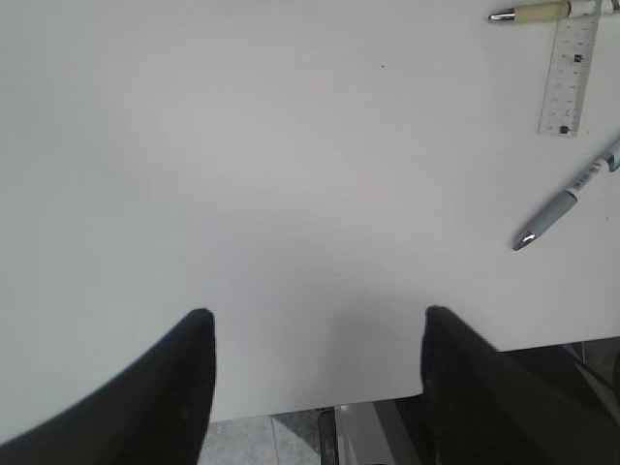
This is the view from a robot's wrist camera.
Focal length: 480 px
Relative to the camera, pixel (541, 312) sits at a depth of 14.0 inches.
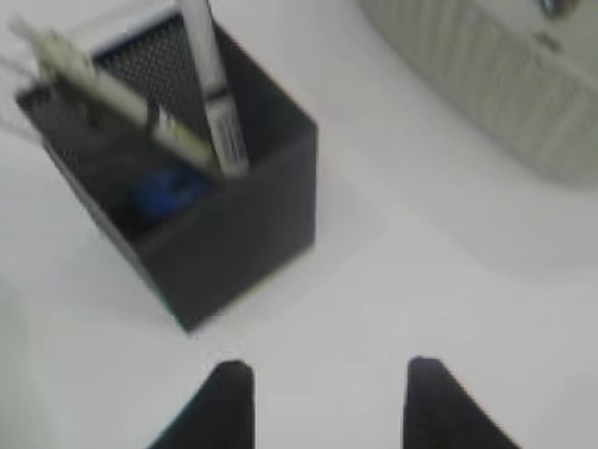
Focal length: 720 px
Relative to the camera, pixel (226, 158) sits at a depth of 10.0 inches.
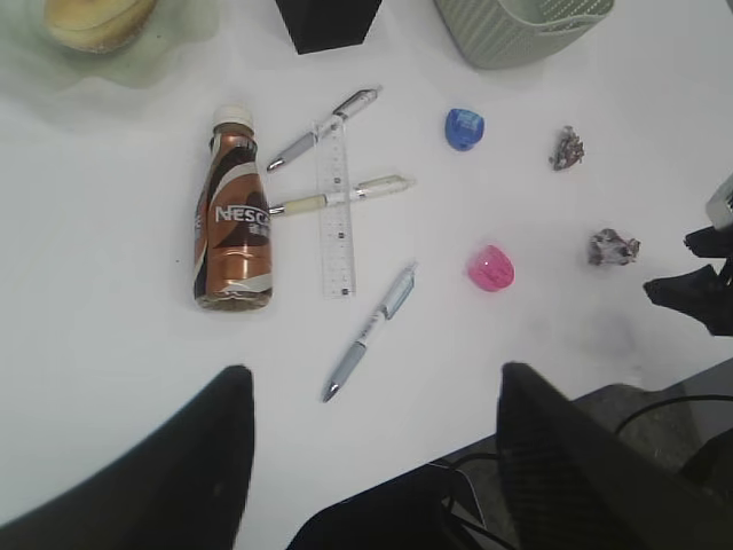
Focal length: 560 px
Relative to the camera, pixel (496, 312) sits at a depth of 20.7 inches.
